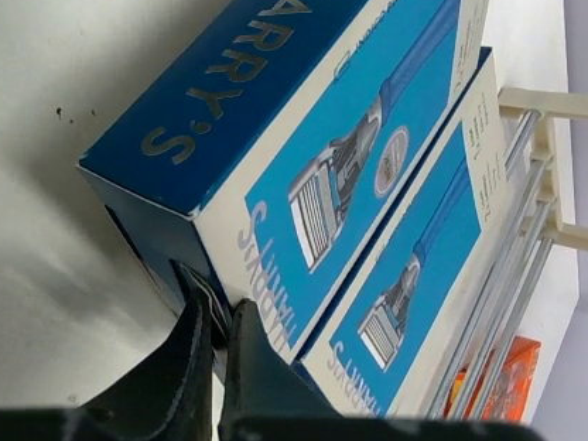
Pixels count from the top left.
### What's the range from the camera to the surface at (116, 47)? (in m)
Somewhere near 0.155 m.

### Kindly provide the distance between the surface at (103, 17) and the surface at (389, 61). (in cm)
I'd say 8.6 cm.

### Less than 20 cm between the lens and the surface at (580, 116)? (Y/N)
N

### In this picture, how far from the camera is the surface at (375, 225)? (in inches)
Roughly 8.4 in from the viewpoint.

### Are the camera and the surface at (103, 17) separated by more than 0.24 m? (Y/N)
N

